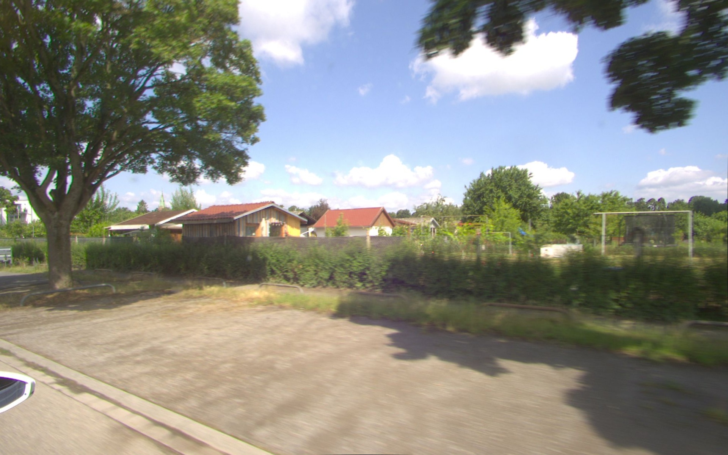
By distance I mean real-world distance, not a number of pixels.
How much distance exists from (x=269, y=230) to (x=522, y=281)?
1354 centimetres

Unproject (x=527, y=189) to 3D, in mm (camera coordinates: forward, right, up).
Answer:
(45292, 19808, 5252)

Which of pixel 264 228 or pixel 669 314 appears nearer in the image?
pixel 669 314

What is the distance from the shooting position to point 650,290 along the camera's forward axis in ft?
22.5

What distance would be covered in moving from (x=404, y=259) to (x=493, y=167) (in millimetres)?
41288

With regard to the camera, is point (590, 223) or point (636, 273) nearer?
point (636, 273)

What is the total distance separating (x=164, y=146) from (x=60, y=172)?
320 cm

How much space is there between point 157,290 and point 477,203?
1616 inches

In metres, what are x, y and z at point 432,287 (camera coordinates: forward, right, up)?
(8.94, 1.63, -1.21)

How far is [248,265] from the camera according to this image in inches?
497

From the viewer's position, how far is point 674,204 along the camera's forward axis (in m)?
42.8

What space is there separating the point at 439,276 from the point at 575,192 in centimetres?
3217

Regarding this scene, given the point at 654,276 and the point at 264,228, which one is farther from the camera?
the point at 264,228

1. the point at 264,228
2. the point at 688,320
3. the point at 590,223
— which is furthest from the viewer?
the point at 590,223

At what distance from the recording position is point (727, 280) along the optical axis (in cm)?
634

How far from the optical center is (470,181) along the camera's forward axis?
4841 cm

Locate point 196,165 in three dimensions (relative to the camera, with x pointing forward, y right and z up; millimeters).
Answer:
(12952, -5849, 2311)

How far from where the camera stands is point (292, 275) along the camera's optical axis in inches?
453

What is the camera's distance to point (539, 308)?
301 inches

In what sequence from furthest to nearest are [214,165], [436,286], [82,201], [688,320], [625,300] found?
1. [214,165]
2. [82,201]
3. [436,286]
4. [625,300]
5. [688,320]

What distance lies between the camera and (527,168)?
44802 mm

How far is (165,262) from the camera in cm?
1517

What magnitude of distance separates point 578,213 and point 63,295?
116 ft
